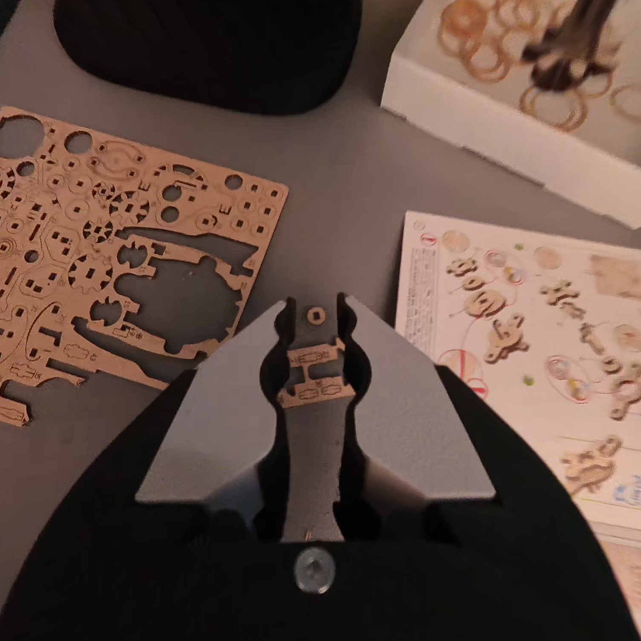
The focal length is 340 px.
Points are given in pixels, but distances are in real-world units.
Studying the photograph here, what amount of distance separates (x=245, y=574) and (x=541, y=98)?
0.947 ft

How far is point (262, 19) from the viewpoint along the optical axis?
212 millimetres

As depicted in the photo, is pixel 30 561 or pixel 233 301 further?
pixel 233 301

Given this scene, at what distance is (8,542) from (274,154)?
0.784 feet

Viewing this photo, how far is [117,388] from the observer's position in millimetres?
174

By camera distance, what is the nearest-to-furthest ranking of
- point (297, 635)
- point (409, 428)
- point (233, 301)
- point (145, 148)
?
point (297, 635)
point (409, 428)
point (233, 301)
point (145, 148)

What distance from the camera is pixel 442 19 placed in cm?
23.5

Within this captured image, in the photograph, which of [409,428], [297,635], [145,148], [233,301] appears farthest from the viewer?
[145,148]

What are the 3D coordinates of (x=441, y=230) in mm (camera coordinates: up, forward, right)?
(50, 196, 69)

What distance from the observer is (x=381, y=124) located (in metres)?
0.216

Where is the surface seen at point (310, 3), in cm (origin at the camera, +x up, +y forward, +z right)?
(19.3, 21.6, -0.6)

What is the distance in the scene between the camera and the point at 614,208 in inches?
7.67

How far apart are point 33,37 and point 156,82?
3.73 inches

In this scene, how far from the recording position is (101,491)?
0.210 ft

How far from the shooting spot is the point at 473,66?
8.93 inches

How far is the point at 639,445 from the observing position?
0.154 meters

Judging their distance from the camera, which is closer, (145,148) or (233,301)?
(233,301)

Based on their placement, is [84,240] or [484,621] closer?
[484,621]

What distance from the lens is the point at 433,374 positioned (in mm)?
92

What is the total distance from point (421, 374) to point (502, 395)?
0.301 ft

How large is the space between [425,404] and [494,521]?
2.8 cm

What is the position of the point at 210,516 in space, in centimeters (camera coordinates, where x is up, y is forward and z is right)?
(-3.6, 6.2, -2.0)

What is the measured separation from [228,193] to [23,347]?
0.134 m
